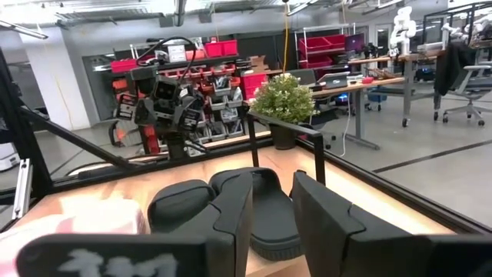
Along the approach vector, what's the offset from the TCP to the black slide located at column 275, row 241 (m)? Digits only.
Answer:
0.13
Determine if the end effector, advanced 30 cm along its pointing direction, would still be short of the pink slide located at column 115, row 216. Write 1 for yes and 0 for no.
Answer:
0
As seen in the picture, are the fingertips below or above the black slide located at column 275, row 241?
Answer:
above
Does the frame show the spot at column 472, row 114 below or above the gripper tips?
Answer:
above
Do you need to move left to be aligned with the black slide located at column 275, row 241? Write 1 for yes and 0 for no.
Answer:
0
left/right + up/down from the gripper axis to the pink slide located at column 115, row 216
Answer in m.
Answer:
0.20 to the left, 0.17 down
